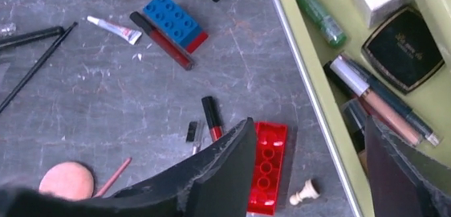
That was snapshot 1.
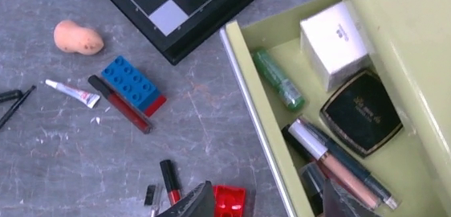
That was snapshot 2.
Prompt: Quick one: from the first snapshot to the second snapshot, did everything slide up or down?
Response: down

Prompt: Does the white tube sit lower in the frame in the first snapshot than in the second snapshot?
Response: no

